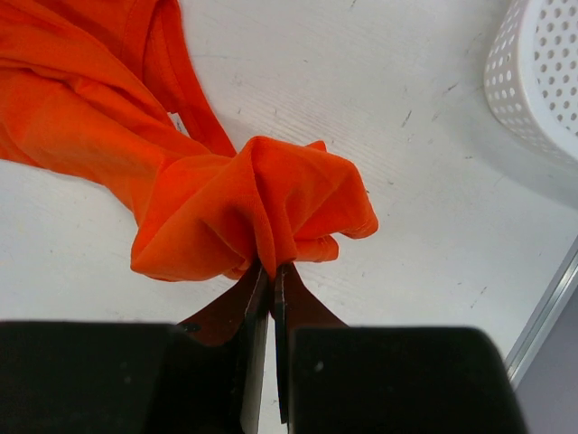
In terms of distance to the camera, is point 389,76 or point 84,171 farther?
point 389,76

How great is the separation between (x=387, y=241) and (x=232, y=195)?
22.1 centimetres

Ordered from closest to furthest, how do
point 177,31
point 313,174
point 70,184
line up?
point 313,174, point 177,31, point 70,184

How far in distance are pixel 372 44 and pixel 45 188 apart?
0.303 meters

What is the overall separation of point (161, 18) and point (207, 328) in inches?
11.16

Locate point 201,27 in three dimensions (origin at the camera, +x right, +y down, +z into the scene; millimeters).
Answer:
(-71, -158, 284)

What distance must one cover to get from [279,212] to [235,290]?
4.2cm

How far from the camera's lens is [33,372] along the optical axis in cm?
3.1

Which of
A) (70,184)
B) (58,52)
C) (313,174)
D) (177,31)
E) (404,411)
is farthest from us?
(70,184)

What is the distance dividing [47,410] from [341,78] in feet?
0.991

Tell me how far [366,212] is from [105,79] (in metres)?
0.208

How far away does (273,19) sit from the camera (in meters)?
0.284

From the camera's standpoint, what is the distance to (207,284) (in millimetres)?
317

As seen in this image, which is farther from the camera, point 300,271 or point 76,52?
point 300,271

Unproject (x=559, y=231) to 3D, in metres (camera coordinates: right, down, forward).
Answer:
(0.243, 0.009, 0.314)

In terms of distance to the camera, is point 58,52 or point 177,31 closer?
point 58,52

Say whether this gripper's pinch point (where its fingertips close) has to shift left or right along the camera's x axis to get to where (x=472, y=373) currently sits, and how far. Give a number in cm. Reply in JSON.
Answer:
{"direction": "right", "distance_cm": 2.3}

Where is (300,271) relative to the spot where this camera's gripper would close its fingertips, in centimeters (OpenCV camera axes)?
(1.6, 2.7, 16.7)

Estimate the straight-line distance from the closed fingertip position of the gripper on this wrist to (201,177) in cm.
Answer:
7.3

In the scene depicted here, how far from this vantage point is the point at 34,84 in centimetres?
24.8

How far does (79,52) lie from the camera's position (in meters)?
0.247

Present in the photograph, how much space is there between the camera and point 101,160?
0.796 feet

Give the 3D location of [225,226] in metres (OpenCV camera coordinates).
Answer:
(-0.023, 0.001, 0.125)

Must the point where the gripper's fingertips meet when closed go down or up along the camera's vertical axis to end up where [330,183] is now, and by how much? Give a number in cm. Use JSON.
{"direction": "up", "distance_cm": 3.3}

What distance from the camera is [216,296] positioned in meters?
0.319

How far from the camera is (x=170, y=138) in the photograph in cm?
24.9

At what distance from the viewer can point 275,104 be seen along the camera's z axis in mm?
295
